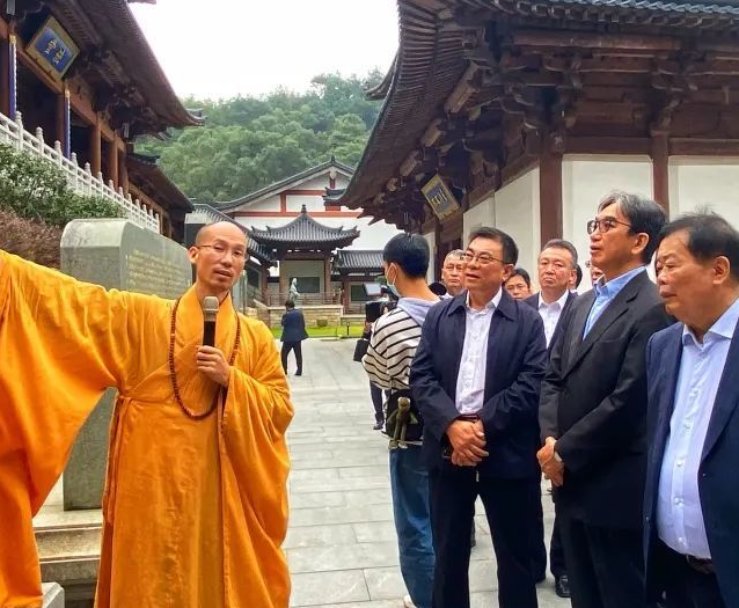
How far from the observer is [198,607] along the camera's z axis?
206cm

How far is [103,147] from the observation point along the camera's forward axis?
17.6 meters

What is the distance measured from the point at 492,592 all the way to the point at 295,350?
1056cm

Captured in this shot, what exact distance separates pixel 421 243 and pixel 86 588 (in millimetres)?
2225

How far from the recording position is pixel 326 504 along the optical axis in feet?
17.8

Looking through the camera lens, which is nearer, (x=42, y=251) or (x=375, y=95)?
(x=42, y=251)

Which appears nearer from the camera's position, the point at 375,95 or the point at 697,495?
the point at 697,495

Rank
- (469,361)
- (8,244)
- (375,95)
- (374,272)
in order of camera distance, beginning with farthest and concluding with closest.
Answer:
(374,272), (375,95), (8,244), (469,361)

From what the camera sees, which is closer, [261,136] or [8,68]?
[8,68]

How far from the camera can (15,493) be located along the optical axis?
192 centimetres

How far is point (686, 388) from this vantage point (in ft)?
6.59

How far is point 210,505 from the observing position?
2.12 metres

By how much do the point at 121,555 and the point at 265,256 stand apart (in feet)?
118

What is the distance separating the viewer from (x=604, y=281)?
2577 millimetres

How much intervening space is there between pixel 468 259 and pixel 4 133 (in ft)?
29.2

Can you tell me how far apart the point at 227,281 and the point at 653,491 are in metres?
1.42

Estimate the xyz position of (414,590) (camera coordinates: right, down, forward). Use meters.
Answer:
(0.20, 1.32, 3.23)

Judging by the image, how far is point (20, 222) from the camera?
718 centimetres

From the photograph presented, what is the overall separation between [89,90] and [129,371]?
15.3 metres

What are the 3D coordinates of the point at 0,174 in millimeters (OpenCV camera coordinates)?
(-4528, -1594, 8029)

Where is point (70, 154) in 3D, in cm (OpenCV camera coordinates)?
(-610, -305, 1347)

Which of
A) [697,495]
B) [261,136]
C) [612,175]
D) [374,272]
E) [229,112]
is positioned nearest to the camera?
[697,495]

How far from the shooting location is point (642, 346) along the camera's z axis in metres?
2.34
